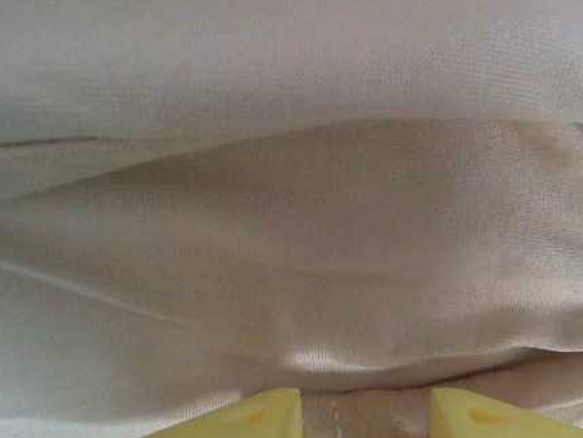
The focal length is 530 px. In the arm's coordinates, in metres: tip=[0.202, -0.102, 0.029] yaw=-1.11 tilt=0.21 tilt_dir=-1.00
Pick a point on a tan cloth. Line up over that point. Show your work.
Tan cloth: pixel (358, 147)
Spot straight below the gripper: (356, 385)
Gap right in the image ≈ 0.003 m
Gap up in the image ≈ 0.046 m
Image right, in the arm's axes = (cos(yaw), sin(yaw)) = (cos(-1.11), sin(-1.11)) = (0.445, -0.896)
Image up, in the arm's axes = (-sin(yaw), cos(yaw)) = (0.896, 0.445)
Move = gap right · image right + gap up · image up = 0.003 · (0.445, -0.896) + 0.046 · (0.896, 0.445) = (0.043, 0.018) m
Goal = tip + move = (0.202, -0.102) + (0.043, 0.018) = (0.245, -0.084) m
Distance to move = √(0.043² + 0.018²) = 0.047 m
Already lined up (within 0.02 m)? 0.047 ≥ 0.02, so no
